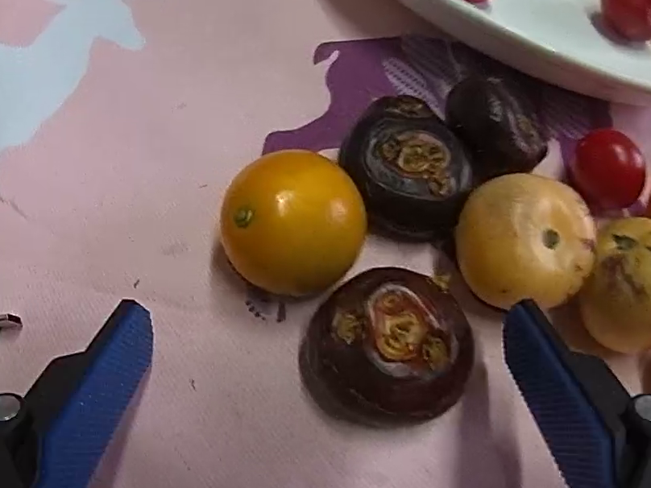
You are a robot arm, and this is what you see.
The estimated width of the yellow-orange fruit is 36 millimeters.
Ranking the yellow-orange fruit and the white plate by depth, the farther comes out as the white plate.
